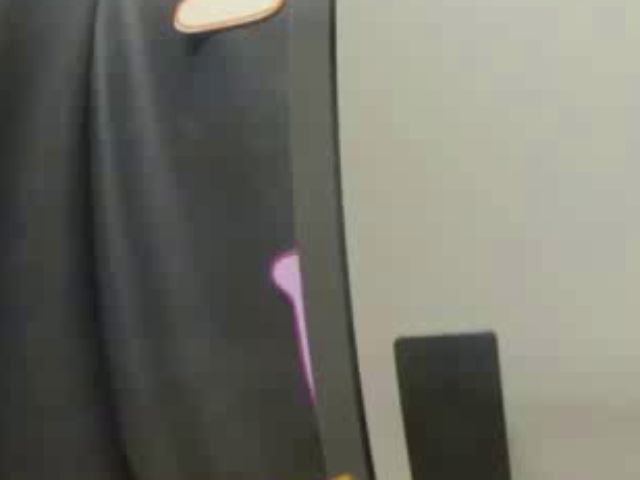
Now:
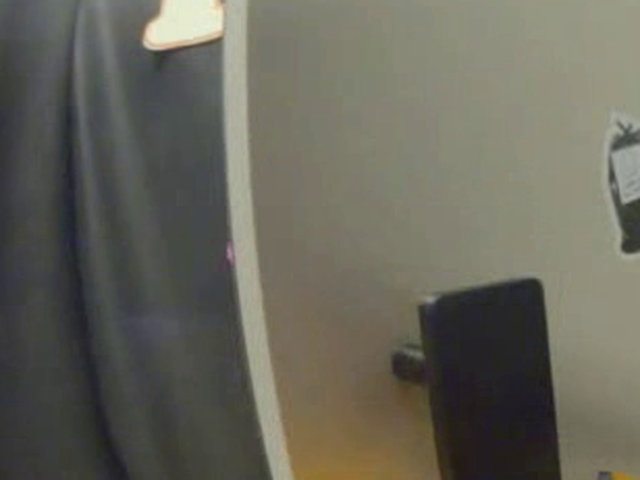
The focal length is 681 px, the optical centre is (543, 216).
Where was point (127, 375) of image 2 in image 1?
[154, 405]
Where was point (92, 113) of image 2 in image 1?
[114, 101]
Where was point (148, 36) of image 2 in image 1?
[180, 16]
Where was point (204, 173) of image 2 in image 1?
[245, 173]
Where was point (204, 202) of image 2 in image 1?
[245, 207]
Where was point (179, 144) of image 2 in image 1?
[215, 139]
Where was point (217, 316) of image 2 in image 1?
[259, 341]
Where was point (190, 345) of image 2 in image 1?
[226, 374]
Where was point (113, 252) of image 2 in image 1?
[137, 263]
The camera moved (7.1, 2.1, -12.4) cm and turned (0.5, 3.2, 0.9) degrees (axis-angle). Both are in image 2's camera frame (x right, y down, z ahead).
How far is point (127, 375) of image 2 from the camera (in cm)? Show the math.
Match in image 1: (154, 405)
Lens distortion: too large to triangulate
Depth by eye ~ 76.5 cm
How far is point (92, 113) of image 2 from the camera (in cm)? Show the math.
Match in image 1: (114, 101)
Lens distortion: too large to triangulate
Depth by eye ~ 81.5 cm
